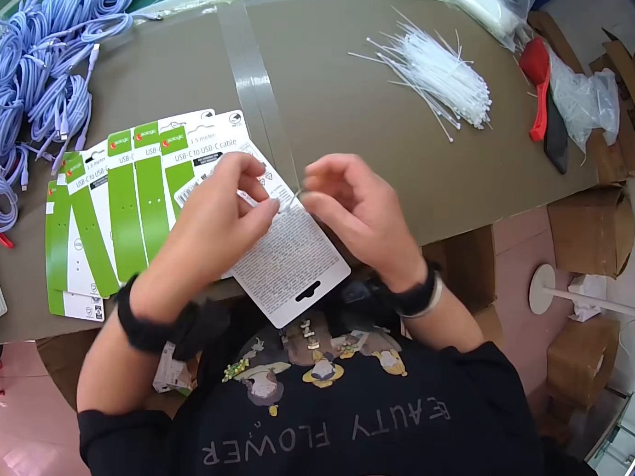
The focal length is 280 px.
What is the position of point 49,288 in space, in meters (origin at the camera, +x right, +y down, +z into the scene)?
(-0.345, 0.064, 0.238)

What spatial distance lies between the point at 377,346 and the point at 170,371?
711mm

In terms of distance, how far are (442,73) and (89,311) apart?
56.5 cm

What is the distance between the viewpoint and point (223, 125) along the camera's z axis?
285 mm

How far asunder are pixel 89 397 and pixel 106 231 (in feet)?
0.61

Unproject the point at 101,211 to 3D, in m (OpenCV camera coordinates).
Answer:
(-0.247, -0.034, 0.254)

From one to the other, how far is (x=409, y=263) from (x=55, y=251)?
16.14 inches

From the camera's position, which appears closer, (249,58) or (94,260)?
(94,260)

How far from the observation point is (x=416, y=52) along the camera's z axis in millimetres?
320

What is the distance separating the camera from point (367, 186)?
230mm

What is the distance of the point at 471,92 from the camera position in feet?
1.08

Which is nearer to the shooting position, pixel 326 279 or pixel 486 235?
pixel 326 279

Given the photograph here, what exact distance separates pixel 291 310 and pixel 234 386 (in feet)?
0.32

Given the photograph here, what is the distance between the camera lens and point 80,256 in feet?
0.81

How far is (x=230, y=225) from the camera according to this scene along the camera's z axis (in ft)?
0.67

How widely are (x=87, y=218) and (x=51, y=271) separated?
9.6 cm

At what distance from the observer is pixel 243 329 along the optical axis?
0.35 meters

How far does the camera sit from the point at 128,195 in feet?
0.86

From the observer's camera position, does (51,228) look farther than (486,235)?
No

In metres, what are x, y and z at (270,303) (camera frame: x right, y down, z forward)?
(-0.048, 0.067, 0.282)

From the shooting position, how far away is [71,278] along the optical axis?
24.6 centimetres
